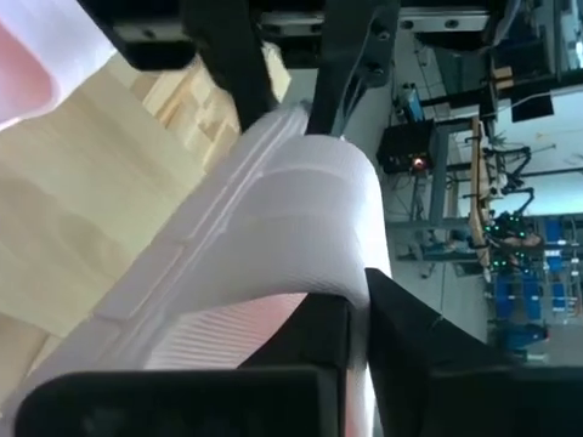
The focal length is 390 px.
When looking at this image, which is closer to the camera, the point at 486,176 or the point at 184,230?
the point at 184,230

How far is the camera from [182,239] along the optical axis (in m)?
0.107

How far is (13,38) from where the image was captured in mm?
225

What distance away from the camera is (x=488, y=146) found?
3612 mm

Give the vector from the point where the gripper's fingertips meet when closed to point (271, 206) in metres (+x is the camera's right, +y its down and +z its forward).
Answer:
(-0.025, -0.021, 0.002)

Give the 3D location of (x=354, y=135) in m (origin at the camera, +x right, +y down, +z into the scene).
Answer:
(0.521, -0.685, 3.219)

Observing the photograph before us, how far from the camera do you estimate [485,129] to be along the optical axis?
12.215ft

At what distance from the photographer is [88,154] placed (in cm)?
31.7

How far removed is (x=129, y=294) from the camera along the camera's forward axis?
0.322 ft

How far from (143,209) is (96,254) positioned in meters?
0.057

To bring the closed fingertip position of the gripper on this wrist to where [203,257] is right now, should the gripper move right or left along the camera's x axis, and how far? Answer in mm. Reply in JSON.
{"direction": "left", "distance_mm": 42}

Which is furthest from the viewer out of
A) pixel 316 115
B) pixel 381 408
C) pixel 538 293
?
pixel 538 293

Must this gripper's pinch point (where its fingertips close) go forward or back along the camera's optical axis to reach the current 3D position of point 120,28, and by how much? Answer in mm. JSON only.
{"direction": "forward", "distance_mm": 63}

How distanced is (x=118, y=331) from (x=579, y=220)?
4760 mm

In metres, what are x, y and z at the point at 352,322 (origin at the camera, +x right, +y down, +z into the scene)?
(0.014, 0.023, 0.085)

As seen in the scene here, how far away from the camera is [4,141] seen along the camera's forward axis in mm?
272

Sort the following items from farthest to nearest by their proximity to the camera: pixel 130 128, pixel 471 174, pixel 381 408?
pixel 471 174 → pixel 130 128 → pixel 381 408

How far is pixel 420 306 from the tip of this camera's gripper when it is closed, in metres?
0.031

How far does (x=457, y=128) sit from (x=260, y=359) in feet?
13.385

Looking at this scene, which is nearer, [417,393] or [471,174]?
[417,393]

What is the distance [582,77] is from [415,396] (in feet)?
17.113

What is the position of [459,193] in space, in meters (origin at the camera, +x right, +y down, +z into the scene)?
(1.531, -0.227, 3.464)

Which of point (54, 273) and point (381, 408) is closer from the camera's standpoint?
point (381, 408)

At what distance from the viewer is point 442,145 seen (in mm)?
3570

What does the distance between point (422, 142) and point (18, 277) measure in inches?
141.59

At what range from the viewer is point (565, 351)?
13.259 ft

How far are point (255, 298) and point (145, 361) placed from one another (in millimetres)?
26
